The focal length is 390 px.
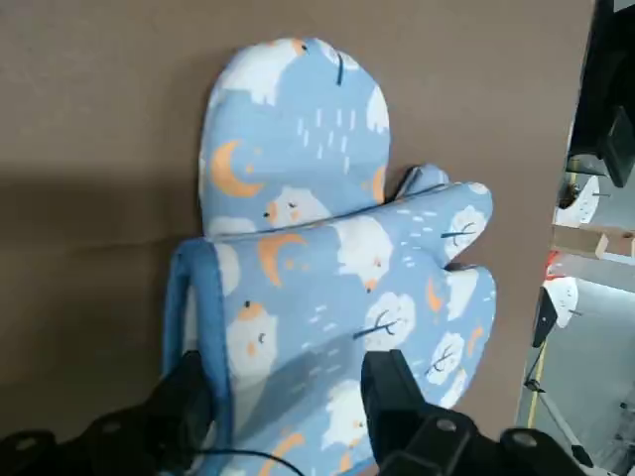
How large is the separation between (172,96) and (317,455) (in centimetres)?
18.0

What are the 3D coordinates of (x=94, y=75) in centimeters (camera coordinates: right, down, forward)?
(-8.5, -6.3, 14.4)

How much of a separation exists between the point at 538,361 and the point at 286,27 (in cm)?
275.4

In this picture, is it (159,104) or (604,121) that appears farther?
(604,121)

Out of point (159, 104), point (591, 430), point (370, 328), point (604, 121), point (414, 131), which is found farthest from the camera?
point (591, 430)

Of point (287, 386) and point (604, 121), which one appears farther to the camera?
point (604, 121)

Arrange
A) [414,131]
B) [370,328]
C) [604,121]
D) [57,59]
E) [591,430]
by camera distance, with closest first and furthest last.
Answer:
[57,59] → [370,328] → [414,131] → [604,121] → [591,430]

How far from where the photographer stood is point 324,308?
17.0cm

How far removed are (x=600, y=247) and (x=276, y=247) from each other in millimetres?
1825

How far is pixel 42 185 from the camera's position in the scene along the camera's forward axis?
14.1 centimetres

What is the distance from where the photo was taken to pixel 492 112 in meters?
0.294

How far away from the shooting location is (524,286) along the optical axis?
384 mm

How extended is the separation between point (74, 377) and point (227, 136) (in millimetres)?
120

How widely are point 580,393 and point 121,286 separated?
12.431 ft

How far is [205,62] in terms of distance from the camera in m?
0.165

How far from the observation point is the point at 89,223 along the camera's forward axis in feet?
0.500

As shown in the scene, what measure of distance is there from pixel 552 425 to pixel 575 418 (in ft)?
2.441

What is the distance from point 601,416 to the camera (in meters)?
3.523

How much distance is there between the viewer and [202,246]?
137 millimetres

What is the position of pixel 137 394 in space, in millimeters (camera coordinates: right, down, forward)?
(-86, 71, 178)

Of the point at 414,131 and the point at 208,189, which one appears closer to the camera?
the point at 208,189

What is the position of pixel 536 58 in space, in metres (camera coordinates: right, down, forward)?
(0.177, -0.152, 0.312)

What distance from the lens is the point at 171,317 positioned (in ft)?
0.491
